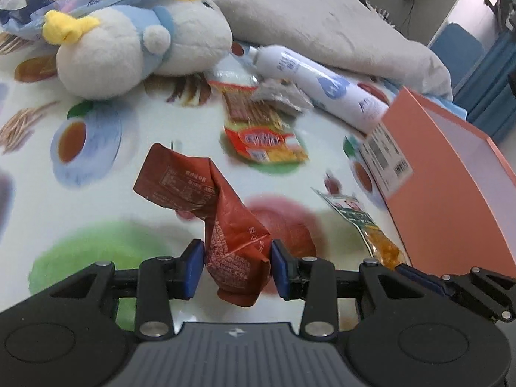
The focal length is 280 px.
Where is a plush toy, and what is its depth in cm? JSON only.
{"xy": [108, 49], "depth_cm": 20.3}
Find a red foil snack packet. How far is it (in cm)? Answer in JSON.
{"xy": [176, 181], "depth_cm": 15.1}
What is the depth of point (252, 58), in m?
0.38
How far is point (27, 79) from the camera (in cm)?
24.7
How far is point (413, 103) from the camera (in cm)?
27.3
